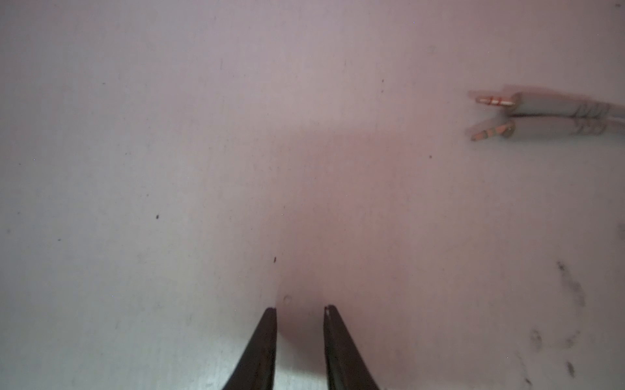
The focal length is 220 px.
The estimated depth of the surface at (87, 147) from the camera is 120mm.
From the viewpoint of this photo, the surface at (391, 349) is 93mm away.
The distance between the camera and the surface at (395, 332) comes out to 94mm.
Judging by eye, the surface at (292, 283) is 101mm from the camera.
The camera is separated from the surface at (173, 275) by 107mm.
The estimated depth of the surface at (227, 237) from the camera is 106mm.
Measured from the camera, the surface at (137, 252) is 110mm away.
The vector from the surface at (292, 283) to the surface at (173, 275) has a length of 58mm.
